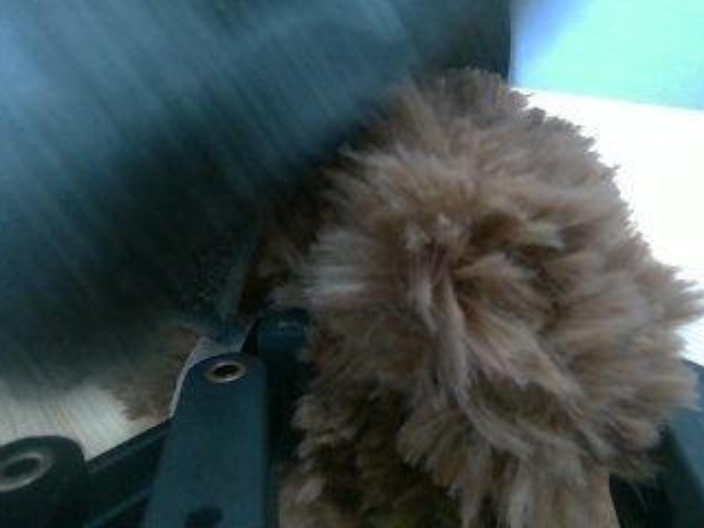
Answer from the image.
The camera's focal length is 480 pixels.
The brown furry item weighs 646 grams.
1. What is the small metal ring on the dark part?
An eyelet or rivet
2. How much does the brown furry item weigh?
646 grams
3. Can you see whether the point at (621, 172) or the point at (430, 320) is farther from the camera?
The point at (621, 172) is further.
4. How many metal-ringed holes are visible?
There are two metal-ringed holes.
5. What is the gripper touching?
It is touching a fluffy brown furry object.
